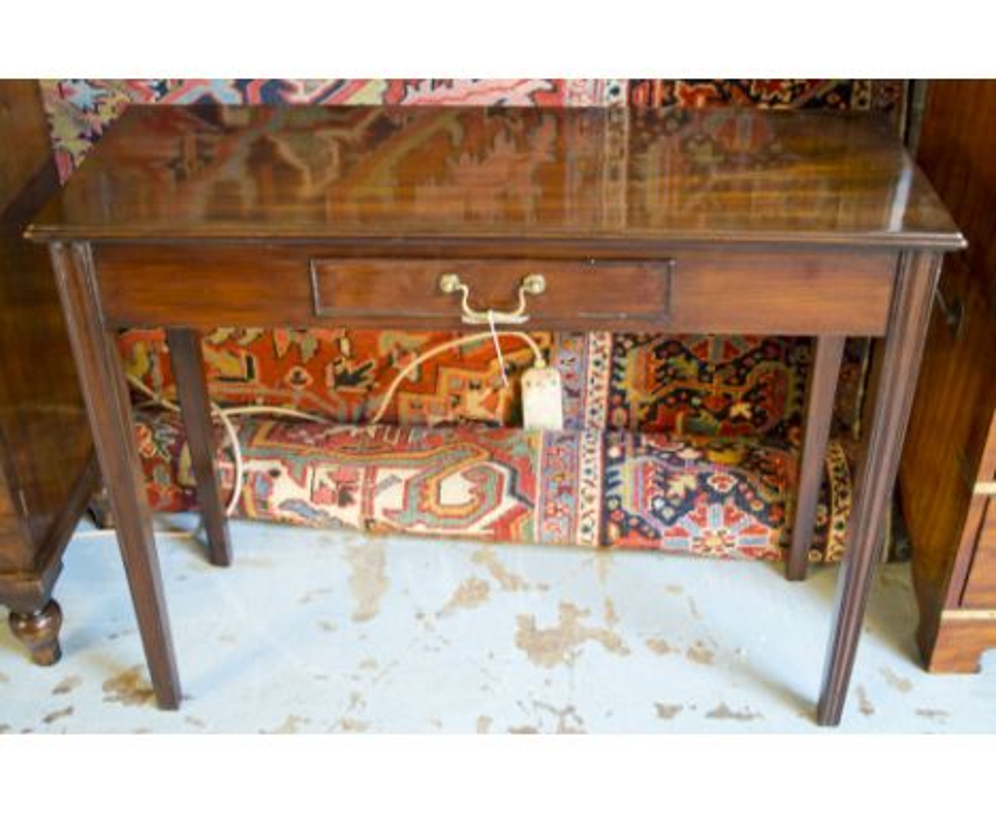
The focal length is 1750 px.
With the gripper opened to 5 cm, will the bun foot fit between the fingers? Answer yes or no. No
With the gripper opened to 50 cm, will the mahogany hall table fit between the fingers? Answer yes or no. No
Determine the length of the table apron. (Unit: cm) 89 cm
